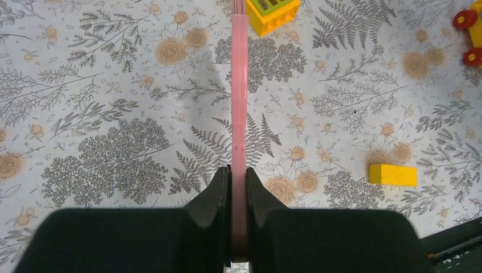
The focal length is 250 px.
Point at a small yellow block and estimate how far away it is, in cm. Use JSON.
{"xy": [393, 174], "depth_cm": 31.1}
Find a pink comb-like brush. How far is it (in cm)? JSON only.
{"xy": [239, 85], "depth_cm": 14.2}
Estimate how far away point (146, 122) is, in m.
0.314
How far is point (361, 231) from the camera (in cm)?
3.3
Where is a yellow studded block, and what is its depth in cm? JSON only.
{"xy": [274, 24], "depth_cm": 34.7}
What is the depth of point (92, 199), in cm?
29.0
